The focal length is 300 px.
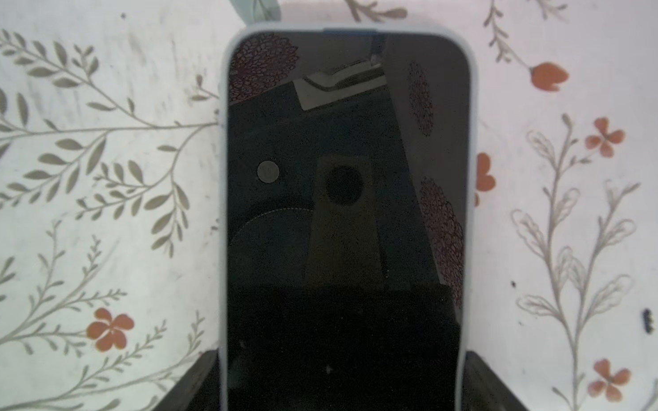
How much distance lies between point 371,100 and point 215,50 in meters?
0.053

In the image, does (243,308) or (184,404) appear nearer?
(184,404)

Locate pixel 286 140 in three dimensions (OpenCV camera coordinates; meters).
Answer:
(-0.013, -0.019, 0.095)

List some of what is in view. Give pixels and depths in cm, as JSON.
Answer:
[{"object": "pale phone case", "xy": [222, 225], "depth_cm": 9.8}]

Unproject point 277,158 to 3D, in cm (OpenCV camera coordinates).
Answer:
(-1.6, -1.4, 9.6)

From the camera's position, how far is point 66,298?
103 mm

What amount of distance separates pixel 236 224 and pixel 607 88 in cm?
12.9

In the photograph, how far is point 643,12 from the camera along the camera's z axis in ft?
0.304

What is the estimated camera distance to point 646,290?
96mm

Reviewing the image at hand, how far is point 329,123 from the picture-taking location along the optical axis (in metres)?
0.095

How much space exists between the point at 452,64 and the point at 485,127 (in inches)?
0.87

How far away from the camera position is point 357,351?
96mm

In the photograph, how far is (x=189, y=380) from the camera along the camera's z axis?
3.16 inches

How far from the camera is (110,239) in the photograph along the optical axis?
0.102 metres

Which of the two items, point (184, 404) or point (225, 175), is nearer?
point (184, 404)

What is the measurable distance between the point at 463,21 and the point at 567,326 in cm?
10.1

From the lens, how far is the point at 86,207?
102mm
